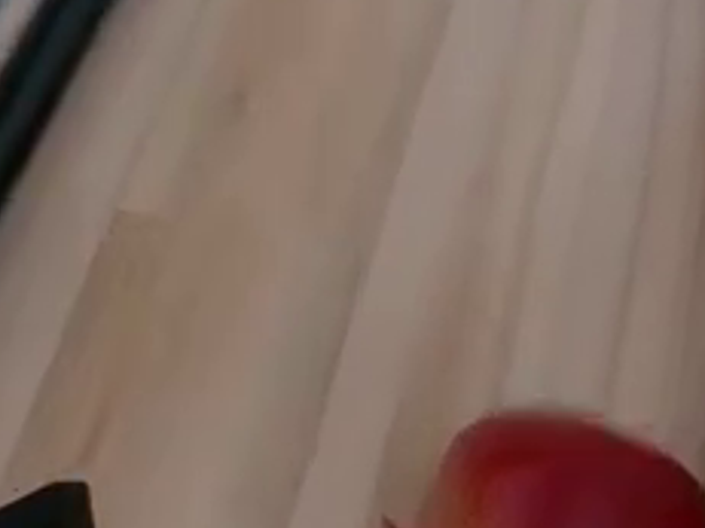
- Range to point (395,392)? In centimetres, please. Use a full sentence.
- Point (395,392) appears at a camera distance of 33.5cm.
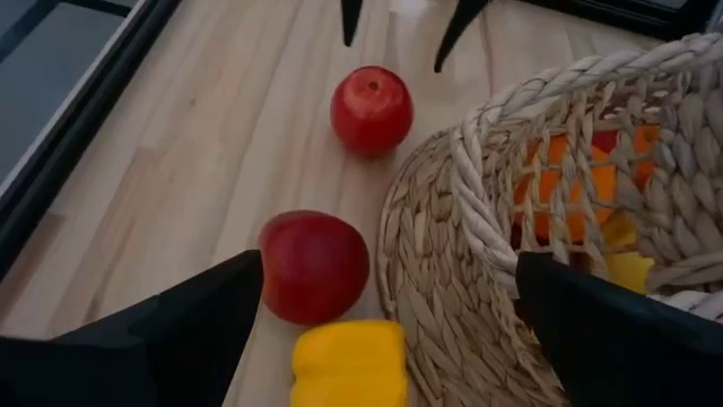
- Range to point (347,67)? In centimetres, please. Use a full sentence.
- Point (347,67) appears at a camera distance of 43.0cm.
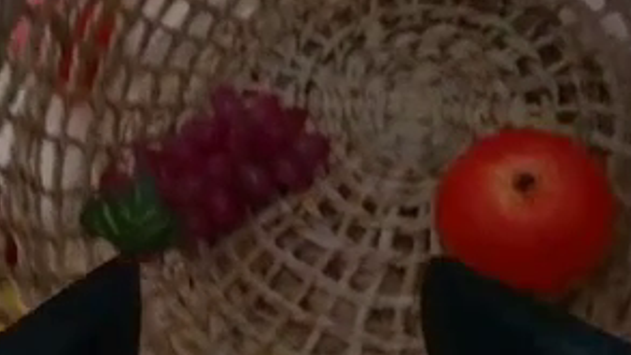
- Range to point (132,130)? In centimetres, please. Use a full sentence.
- Point (132,130) appears at a camera distance of 40.2cm.
